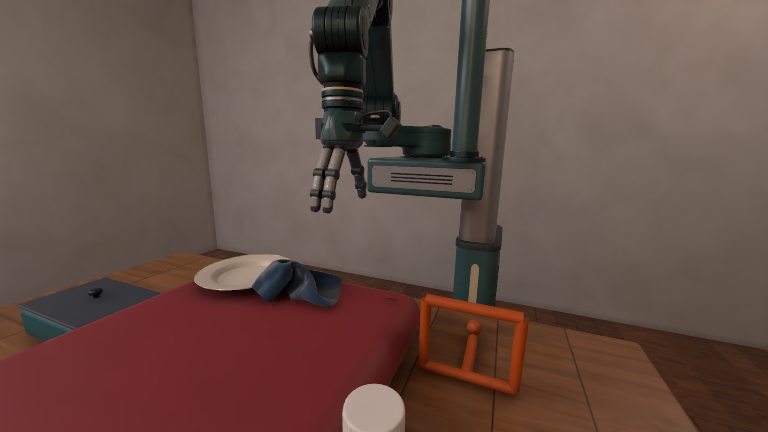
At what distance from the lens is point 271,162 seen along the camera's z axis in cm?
286.3

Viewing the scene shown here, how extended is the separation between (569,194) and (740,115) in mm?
886

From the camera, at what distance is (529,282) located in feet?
7.240

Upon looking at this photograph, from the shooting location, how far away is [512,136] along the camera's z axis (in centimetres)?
206.4

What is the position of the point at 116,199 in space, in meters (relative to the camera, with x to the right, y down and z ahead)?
(-2.162, -0.133, 2.442)

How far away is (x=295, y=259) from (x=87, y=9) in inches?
95.54

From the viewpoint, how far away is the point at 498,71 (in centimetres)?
63.1

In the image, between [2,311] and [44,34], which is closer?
[2,311]

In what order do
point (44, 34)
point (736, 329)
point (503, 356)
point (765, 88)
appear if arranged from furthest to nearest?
point (44, 34) > point (736, 329) > point (765, 88) > point (503, 356)

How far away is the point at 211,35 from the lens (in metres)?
2.837

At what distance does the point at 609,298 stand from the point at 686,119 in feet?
3.829

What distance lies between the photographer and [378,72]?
2.153 ft

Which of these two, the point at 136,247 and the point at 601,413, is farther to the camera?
the point at 136,247

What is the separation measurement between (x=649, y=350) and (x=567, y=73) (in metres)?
1.722

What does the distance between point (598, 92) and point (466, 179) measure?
5.931ft

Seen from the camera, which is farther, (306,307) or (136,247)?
(136,247)

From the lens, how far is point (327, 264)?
9.352ft

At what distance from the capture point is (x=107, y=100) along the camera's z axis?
2325 mm

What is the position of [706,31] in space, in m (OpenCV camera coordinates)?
(1.731, -0.990, 1.622)

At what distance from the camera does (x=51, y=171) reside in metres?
2.076

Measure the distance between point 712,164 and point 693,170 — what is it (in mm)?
85

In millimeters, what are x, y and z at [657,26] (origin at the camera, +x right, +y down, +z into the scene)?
(1529, -1059, 1689)

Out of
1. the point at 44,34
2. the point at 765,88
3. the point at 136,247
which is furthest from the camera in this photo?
the point at 136,247
